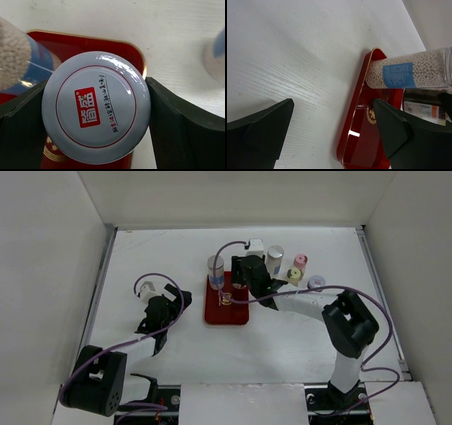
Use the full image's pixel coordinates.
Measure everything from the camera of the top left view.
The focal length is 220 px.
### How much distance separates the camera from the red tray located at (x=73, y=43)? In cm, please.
About 27.2 cm from the camera.

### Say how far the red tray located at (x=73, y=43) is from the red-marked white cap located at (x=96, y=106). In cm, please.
approx 16.3 cm

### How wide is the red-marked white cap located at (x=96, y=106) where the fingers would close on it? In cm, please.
Around 6.0 cm, I'd say.

